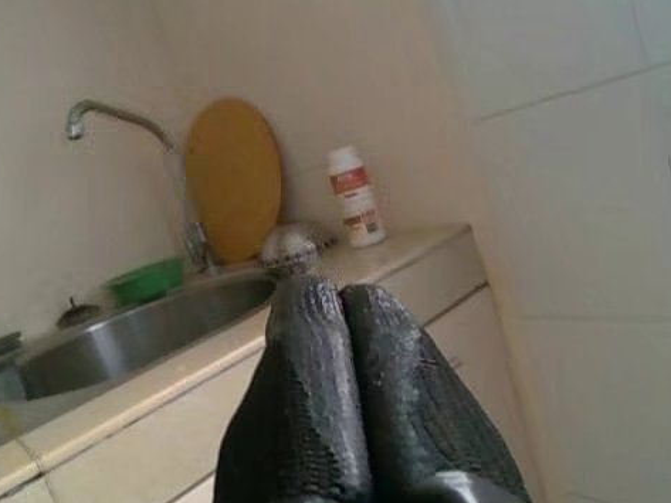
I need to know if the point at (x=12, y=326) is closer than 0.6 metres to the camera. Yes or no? no
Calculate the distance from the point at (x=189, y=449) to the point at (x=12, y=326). It's about 595 millimetres.
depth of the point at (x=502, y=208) Depth: 732 millimetres.
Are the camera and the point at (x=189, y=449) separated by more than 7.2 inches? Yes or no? yes
